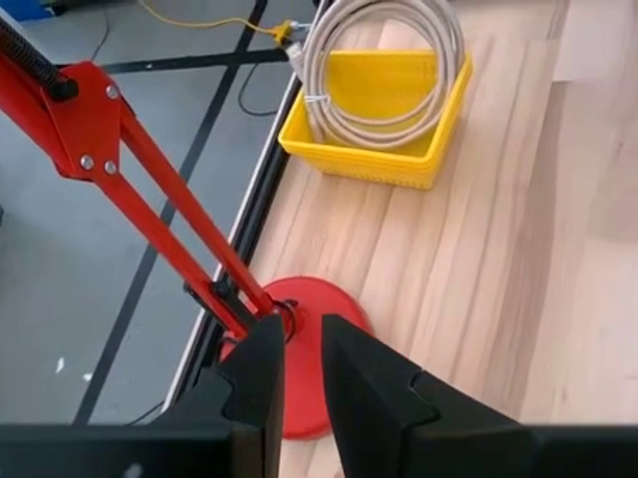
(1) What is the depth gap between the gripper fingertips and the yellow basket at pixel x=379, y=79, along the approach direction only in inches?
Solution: 15.3 inches.
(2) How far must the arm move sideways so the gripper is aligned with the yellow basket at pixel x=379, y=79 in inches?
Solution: Right 4.1 inches.
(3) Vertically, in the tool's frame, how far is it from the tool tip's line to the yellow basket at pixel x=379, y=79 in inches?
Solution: Up 2.7 inches.
